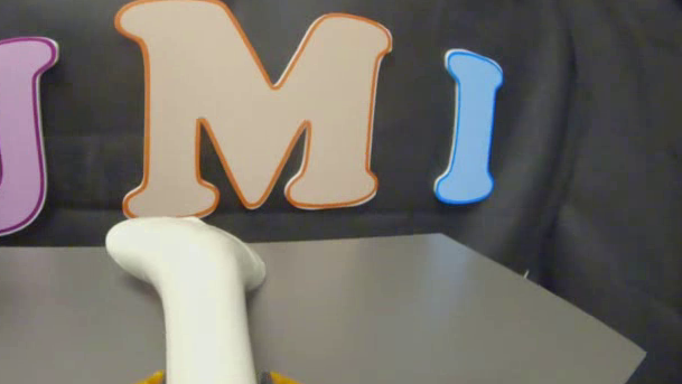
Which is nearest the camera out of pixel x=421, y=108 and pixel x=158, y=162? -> Between pixel x=421, y=108 and pixel x=158, y=162, the one that comes first in depth is pixel x=158, y=162.
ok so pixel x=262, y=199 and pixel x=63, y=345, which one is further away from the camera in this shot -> Looking at pixel x=262, y=199 and pixel x=63, y=345, the one further back is pixel x=262, y=199.
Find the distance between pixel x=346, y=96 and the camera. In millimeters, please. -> The image puts pixel x=346, y=96 at a depth of 484 mm.
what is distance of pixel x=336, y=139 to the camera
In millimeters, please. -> The image puts pixel x=336, y=139 at a depth of 492 mm.
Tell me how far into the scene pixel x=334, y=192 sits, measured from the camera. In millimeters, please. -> Pixel x=334, y=192 lies at roughly 509 mm from the camera.
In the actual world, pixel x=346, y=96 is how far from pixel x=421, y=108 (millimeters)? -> distance from pixel x=346, y=96 to pixel x=421, y=108 is roughly 132 mm
